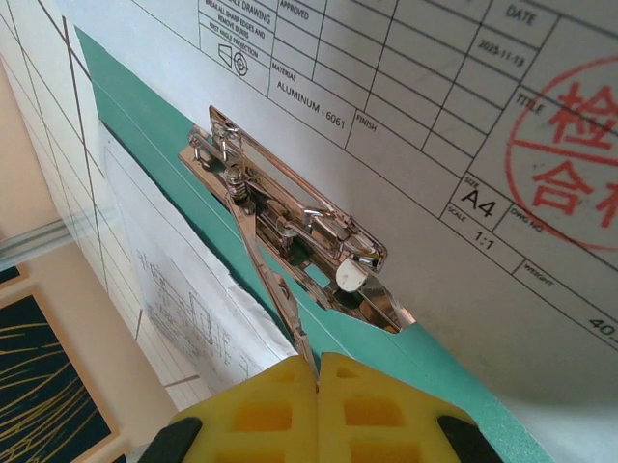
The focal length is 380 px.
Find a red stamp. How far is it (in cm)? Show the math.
Pixel: (563, 147)
Endpoints: (561, 74), (561, 238)
Span in pixels = 238 - 74 = 164 px
Real span ≈ 2.4 cm
Depth = focal length · real span / span in pixels = 380 · 2.4 / 164 = 5.6 cm
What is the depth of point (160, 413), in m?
0.74
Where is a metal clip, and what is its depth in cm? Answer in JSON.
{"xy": [282, 214], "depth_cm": 11.6}
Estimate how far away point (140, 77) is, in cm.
15.0
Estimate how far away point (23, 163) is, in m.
0.57
